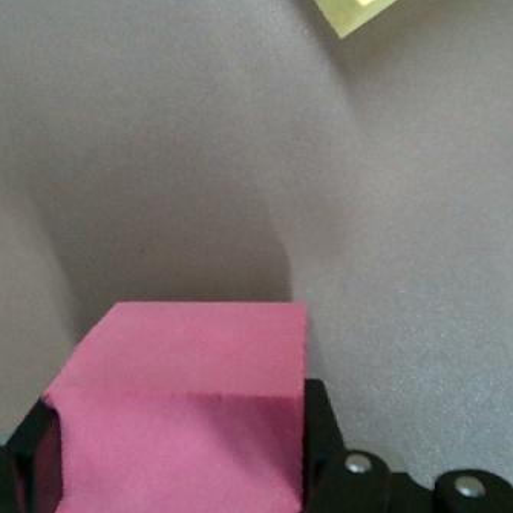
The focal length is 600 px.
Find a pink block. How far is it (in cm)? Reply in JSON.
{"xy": [178, 397], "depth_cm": 12.6}
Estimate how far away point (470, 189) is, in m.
0.182
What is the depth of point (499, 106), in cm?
17.7
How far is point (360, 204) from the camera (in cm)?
18.8
